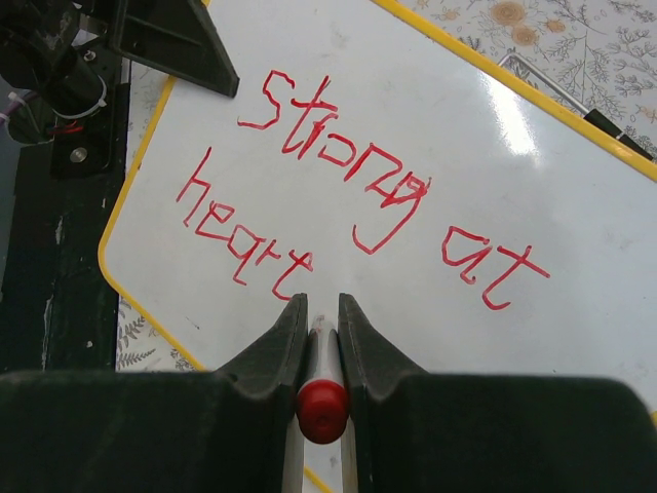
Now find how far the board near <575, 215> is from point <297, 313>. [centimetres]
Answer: 15.8
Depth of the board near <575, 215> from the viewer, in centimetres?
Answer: 20.1
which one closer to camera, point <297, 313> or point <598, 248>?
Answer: point <297, 313>
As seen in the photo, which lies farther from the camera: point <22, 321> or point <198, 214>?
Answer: point <22, 321>
